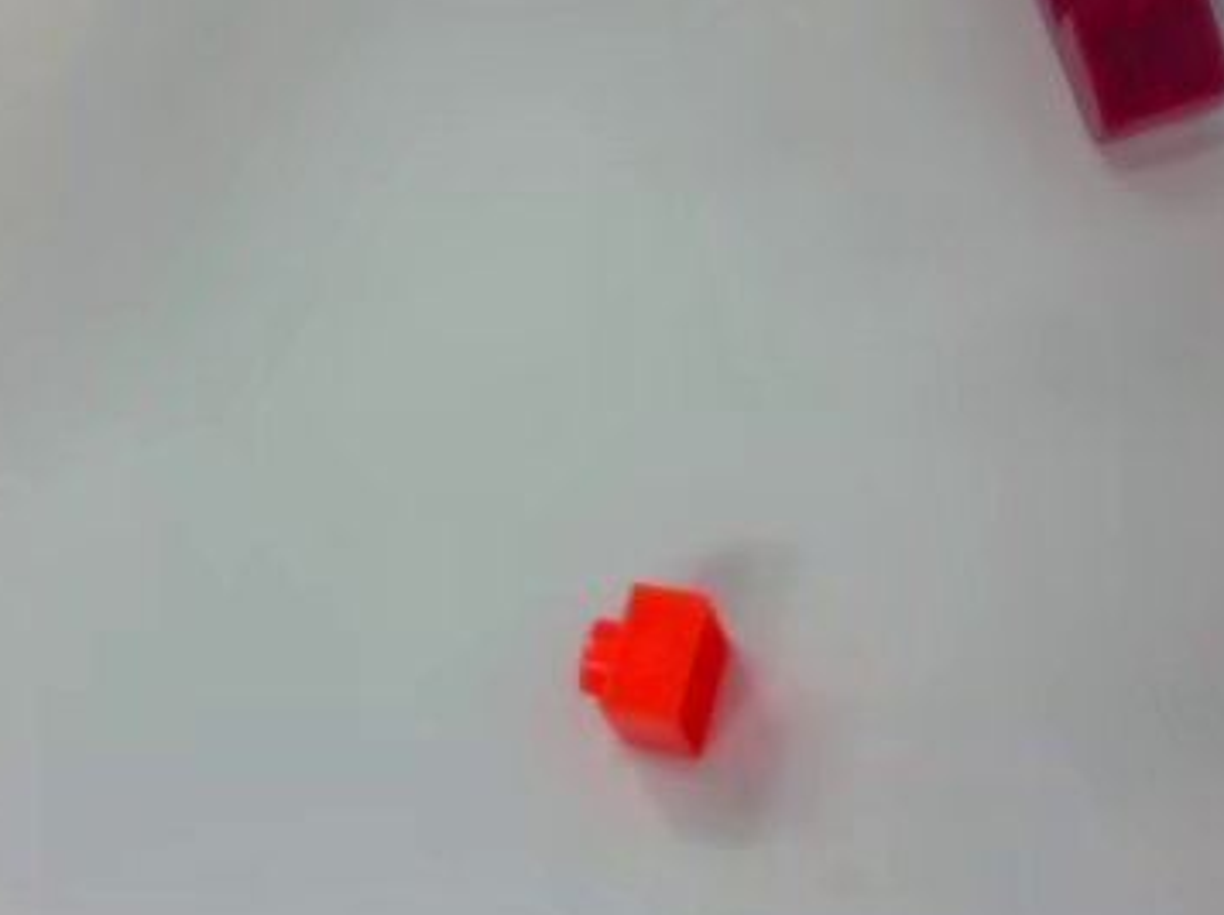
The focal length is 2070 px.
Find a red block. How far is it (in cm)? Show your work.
Position in the image: (656, 663)
Opposite edges: (633, 741), (670, 591)
Span in pixels = sqrt((670 - 633)^2 + (741 - 591)^2) = 154 px
Actual span: about 1.8 cm
Distance = focal length * actual span / span in pixels = 2070 * 1.8 / 154 = 24.2 cm
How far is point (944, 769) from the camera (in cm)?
23.8
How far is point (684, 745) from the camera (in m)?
0.241
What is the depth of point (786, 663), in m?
0.247
